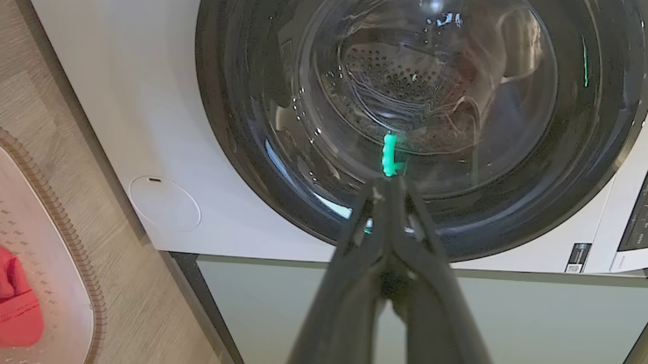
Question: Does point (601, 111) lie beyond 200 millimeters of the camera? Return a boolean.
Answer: True

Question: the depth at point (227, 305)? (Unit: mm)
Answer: 873

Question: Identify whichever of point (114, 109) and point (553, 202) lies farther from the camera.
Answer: point (114, 109)

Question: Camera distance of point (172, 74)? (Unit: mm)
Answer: 525

